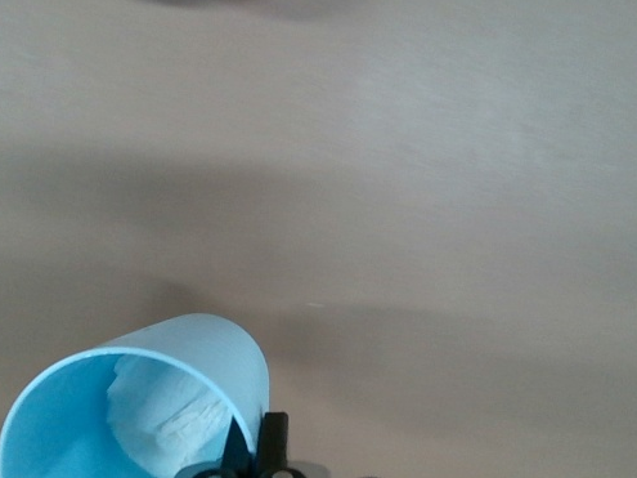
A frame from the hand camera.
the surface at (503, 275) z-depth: 273 millimetres.
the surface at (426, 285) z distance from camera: 275 millimetres.
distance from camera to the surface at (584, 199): 266 millimetres.
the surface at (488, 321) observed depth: 278 millimetres.
